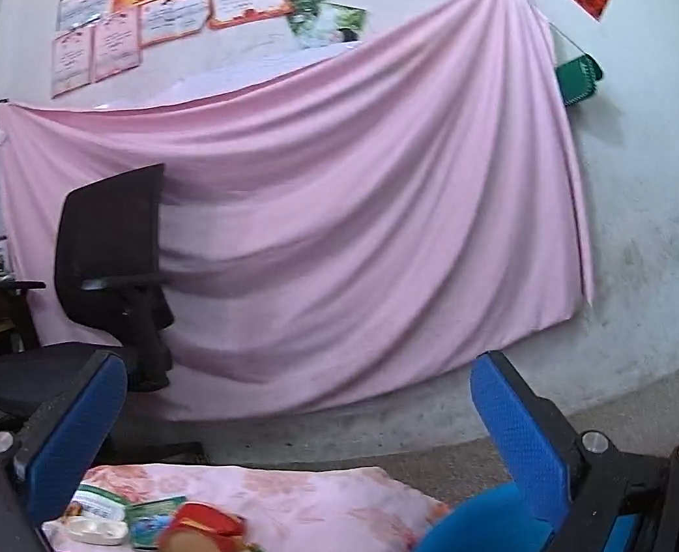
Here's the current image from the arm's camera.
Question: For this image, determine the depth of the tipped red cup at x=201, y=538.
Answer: Roughly 9.2 inches from the viewpoint.

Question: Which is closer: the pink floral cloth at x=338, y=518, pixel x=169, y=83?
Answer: The nearer one is the pink floral cloth at x=338, y=518.

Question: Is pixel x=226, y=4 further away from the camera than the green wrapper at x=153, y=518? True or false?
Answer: True.

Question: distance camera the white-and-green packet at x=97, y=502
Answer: The white-and-green packet at x=97, y=502 sits about 11.3 inches away.

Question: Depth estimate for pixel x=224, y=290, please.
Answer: Maybe 42.8 inches.

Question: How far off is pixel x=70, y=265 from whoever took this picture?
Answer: Its depth is about 39.1 inches.

